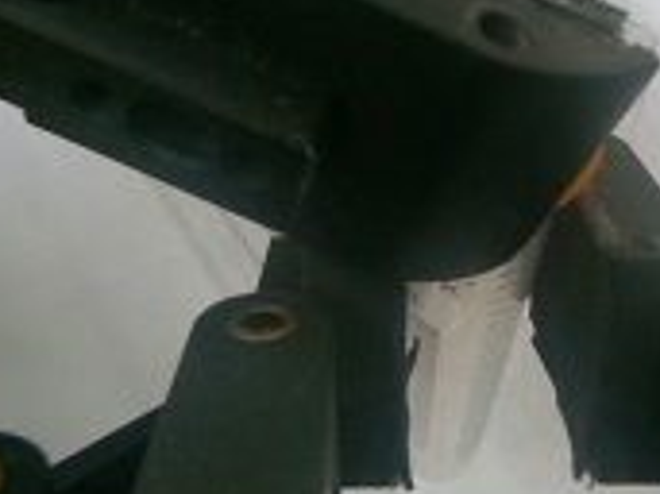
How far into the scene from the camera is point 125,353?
231mm

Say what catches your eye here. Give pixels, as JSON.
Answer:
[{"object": "clear tube", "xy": [468, 368]}]

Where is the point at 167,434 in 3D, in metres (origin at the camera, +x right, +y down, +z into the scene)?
(-0.011, 0.013, 0.062)

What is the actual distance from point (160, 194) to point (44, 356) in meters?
0.06

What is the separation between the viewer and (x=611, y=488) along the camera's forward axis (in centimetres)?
19.4

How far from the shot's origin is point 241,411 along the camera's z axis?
2.54 inches

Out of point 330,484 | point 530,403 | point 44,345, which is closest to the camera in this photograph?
point 330,484

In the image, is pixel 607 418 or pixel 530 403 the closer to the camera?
pixel 607 418

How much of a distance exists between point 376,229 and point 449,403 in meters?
0.04

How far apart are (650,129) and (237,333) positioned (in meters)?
0.21

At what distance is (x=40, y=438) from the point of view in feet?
0.72

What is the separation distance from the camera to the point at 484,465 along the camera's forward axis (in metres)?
0.20

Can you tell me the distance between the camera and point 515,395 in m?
0.21

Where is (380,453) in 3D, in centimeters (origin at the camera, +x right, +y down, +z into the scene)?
(0.5, 2.0, 8.2)

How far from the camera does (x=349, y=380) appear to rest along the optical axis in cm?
8.0

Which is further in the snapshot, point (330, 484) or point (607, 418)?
point (607, 418)

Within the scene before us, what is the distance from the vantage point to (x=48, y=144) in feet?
0.90

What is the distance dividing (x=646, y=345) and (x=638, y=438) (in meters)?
0.01
